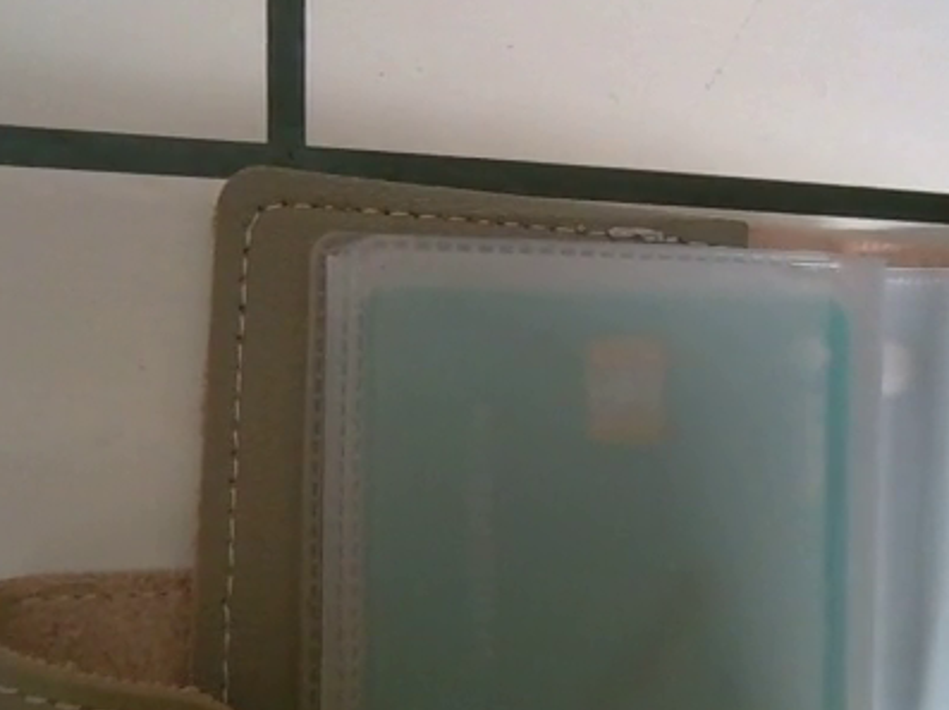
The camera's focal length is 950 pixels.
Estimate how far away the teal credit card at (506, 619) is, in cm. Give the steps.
Actual size ≈ 6.0 cm
Opposite edges: (306, 615), (844, 628)
Size in pixels = √((844 − 306)² + (628 − 615)²) = 538 px
Distance from the camera = focal length × actual size ÷ size in pixels = 950 × 6.0 ÷ 538 = 10.6 cm
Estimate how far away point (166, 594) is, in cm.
9.7
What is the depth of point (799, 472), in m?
0.109
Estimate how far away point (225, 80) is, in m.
0.098
